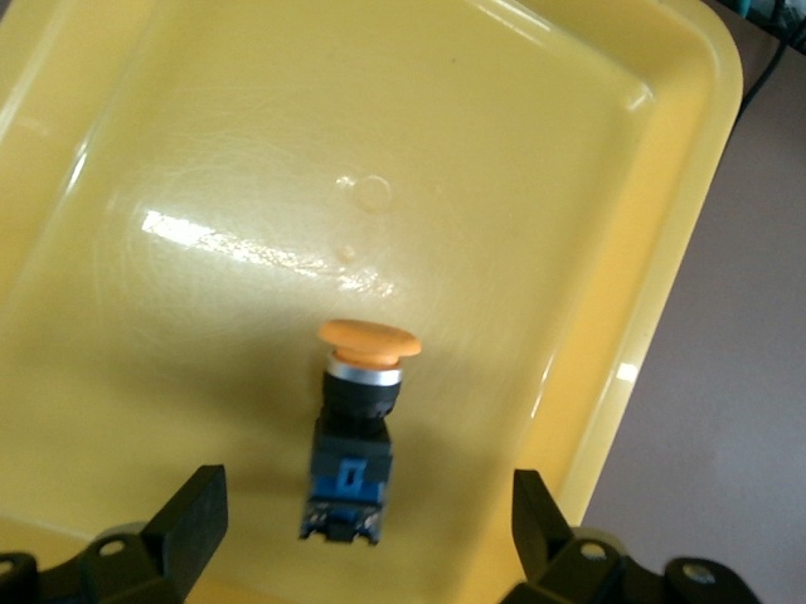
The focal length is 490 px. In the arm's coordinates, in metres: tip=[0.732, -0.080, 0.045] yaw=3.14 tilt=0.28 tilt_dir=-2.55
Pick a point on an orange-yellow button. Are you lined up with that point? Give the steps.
Orange-yellow button: pixel (365, 345)
Where the gripper would land: (368, 472)
Gap right in the image ≈ -0.001 m
Gap up in the image ≈ 0.046 m
Image right, in the arm's axes = (cos(yaw), sin(yaw)) = (cos(3.14), sin(3.14)) = (-1.000, 0.002)
Image up, in the arm's axes = (-sin(yaw), cos(yaw)) = (-0.002, -1.000)
Move = gap right × image right + gap up × image up = -0.001 × (-1.000, 0.002) + 0.046 × (-0.002, -1.000) = (0.001, -0.046) m
Goal = tip + move = (0.732, -0.080) + (0.001, -0.046) = (0.733, -0.126) m
Length of the move = √(0.001² + (-0.046)²) = 0.046 m
Lined up (within 0.02 m)? 0.046 ≥ 0.02, so no
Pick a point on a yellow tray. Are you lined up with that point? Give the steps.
Yellow tray: pixel (476, 175)
Where the gripper would land: (368, 472)
Gap right in the image ≈ 0.056 m
Gap up in the image ≈ 0.120 m
Image right, in the arm's axes = (cos(yaw), sin(yaw)) = (cos(3.14), sin(3.14)) = (-1.000, 0.002)
Image up, in the arm's axes = (-sin(yaw), cos(yaw)) = (-0.002, -1.000)
Move = gap right × image right + gap up × image up = 0.056 × (-1.000, 0.002) + 0.120 × (-0.002, -1.000) = (-0.056, -0.120) m
Goal = tip + move = (0.732, -0.080) + (-0.056, -0.120) = (0.676, -0.200) m
Length of the move = √((-0.056)² + (-0.120)²) = 0.132 m
Lined up (within 0.02 m)? 0.132 ≥ 0.02, so no
